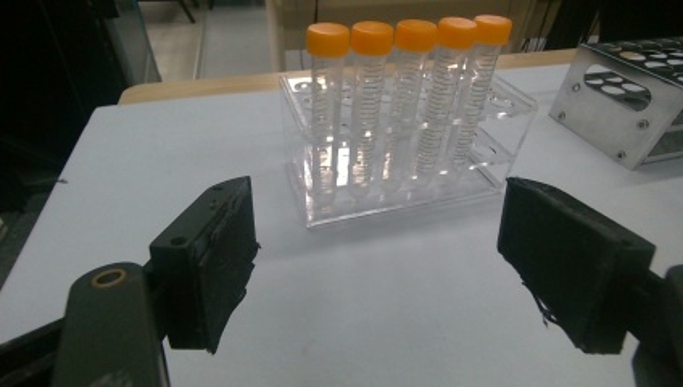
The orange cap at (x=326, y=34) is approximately 2.0 centimeters in width.
